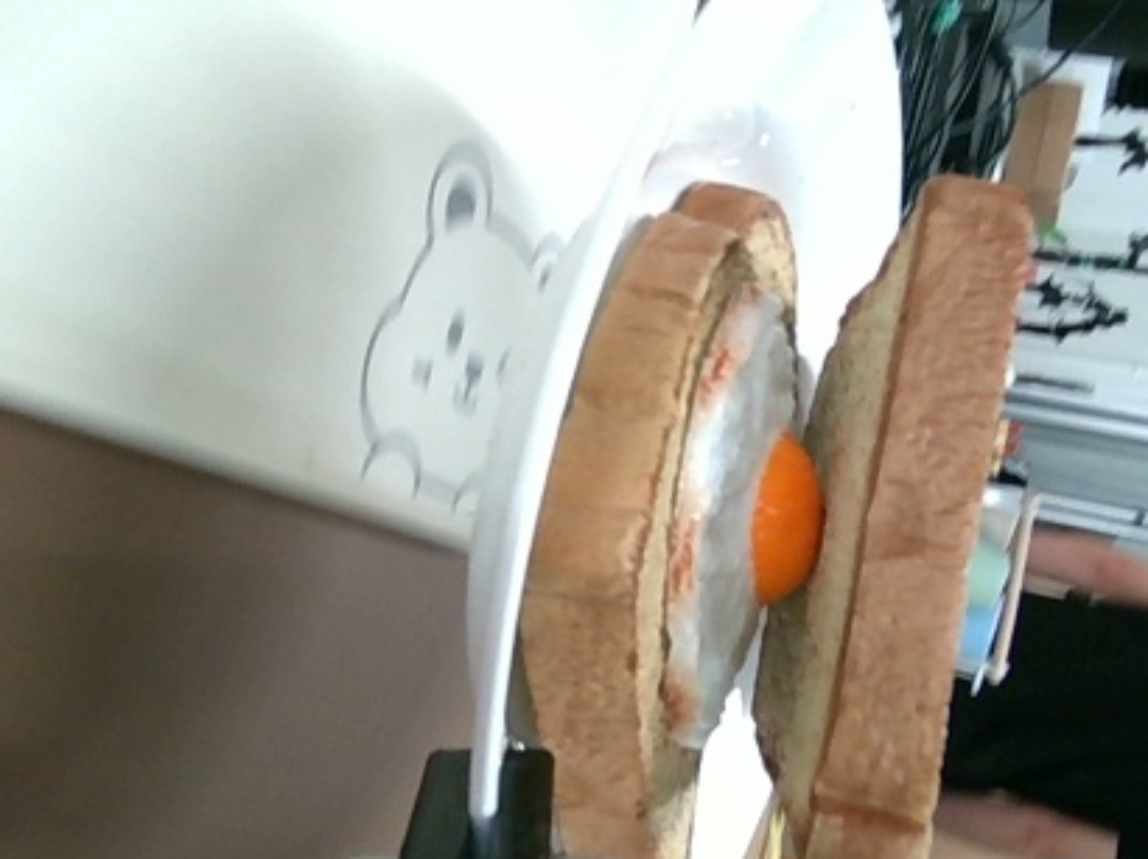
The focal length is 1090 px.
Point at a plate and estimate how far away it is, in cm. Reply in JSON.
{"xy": [779, 99], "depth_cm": 22.8}
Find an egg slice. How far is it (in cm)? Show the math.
Position in the image: (743, 412)
Edge pixels: (683, 743), (763, 291)
Size in the image = sqrt((763 - 683)^2 + (743 - 291)^2) = 459 px
True size ≈ 7.8 cm
Depth = focal length * true size / size in the image = 1090 * 7.8 / 459 = 18.5 cm
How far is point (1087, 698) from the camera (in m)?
1.45
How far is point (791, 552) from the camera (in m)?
0.19
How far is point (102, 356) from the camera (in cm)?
20.9
